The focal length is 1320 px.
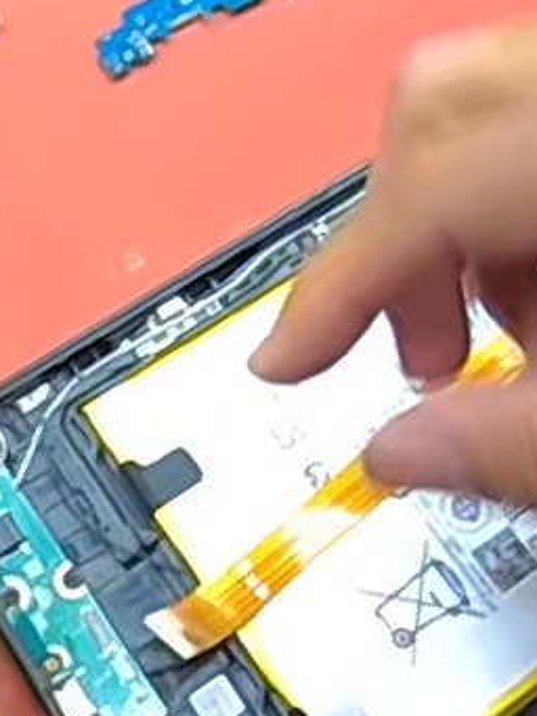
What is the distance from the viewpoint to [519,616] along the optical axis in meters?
0.262

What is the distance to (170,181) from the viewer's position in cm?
29.8

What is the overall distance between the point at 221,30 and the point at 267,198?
0.158ft

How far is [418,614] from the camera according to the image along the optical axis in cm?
26.1

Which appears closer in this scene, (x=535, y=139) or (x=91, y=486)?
(x=535, y=139)

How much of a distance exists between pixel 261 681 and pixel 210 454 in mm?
46

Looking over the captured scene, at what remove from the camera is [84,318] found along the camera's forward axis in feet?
0.934

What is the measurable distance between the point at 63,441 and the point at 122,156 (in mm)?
72

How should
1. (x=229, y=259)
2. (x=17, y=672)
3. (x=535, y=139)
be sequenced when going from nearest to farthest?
(x=535, y=139) < (x=17, y=672) < (x=229, y=259)

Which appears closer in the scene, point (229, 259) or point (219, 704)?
point (219, 704)

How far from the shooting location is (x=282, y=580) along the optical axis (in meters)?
0.259

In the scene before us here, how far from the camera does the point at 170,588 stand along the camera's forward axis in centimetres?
26.0

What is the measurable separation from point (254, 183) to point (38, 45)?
63mm

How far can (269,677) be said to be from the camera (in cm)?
25.5

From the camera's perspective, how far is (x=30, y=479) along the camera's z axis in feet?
0.868

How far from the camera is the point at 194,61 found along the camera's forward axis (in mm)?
311

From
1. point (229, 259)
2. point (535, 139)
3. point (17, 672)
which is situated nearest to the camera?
point (535, 139)

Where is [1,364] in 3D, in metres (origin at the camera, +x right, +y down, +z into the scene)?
(-0.057, 0.001, 0.278)

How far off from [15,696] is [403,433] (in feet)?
0.315

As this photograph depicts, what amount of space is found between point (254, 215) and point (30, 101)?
60mm

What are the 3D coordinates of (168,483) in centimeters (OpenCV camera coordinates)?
(-2.0, 2.5, 26.7)

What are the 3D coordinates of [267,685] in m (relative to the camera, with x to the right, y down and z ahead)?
(0.000, 0.063, 0.255)
